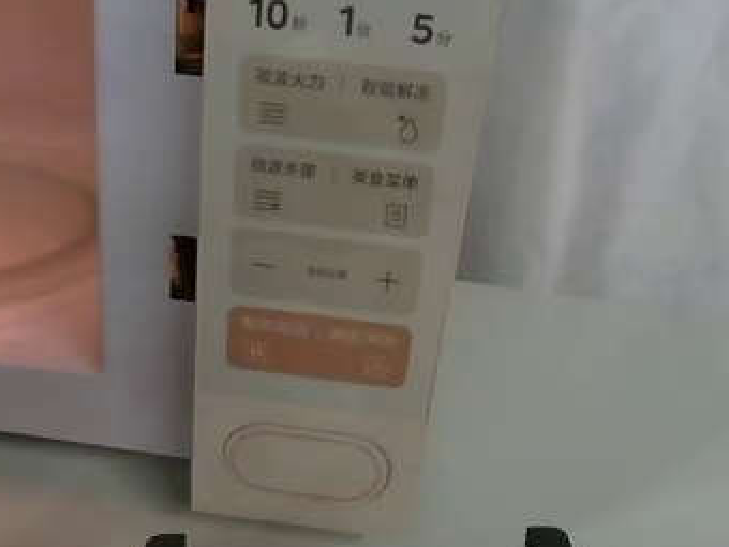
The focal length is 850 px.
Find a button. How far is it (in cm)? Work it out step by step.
Location: (303, 462)
Opposite edges: (223, 452), (389, 473)
Size in the image = √((389 − 223)² + (473 − 452)²) = 167 px
Real size ≈ 5.8 cm
Distance from the camera = focal length × real size / size in the image = 850 × 5.8 / 167 = 29.5 cm
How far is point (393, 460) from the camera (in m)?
0.288
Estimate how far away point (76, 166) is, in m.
0.524
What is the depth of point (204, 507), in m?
0.306
